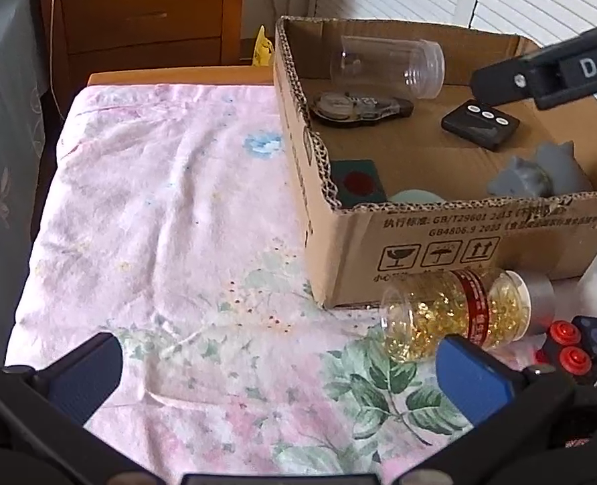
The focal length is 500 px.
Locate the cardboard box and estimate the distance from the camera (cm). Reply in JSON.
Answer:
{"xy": [500, 233], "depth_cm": 24.9}

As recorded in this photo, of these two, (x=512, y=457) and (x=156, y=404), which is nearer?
(x=512, y=457)

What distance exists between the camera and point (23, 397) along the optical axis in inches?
3.13

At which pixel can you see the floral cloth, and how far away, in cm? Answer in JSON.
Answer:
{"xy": [179, 227], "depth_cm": 30.8}

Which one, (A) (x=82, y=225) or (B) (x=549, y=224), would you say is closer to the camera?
(B) (x=549, y=224)

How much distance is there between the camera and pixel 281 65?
34.4 cm

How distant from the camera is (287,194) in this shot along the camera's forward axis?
338 millimetres

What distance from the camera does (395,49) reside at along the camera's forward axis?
39.3 centimetres

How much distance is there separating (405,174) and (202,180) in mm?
141

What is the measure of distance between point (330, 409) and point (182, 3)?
3.382ft

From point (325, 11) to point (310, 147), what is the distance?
1321mm

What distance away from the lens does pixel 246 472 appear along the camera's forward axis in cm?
20.5

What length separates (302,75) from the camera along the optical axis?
42.4cm

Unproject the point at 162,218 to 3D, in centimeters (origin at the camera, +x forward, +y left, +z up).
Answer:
(31.1, 8.7, 1.5)

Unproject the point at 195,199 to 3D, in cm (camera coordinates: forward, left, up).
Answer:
(32.7, 6.8, 2.8)

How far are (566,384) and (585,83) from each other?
10.4cm

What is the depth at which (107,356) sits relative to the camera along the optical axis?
0.125 meters

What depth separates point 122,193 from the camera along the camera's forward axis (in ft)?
1.062

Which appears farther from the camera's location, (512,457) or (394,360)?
(394,360)
